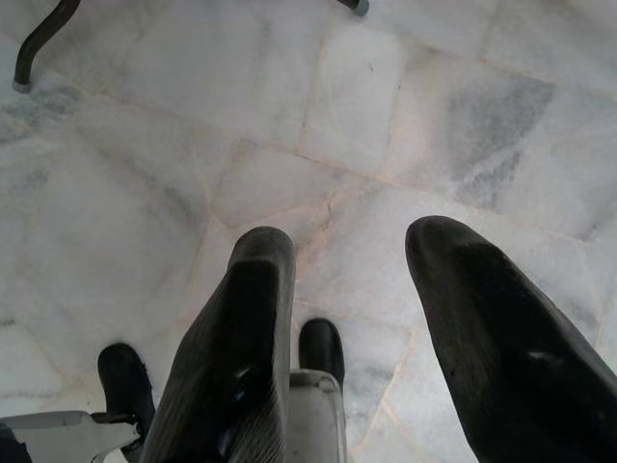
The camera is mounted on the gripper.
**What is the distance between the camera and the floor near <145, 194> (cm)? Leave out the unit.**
68.4

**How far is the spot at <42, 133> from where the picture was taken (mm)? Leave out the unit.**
704

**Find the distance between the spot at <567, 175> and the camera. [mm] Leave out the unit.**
661

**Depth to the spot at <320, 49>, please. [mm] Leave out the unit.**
696

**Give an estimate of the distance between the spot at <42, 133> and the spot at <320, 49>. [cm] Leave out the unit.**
52.8

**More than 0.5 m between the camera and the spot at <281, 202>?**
yes

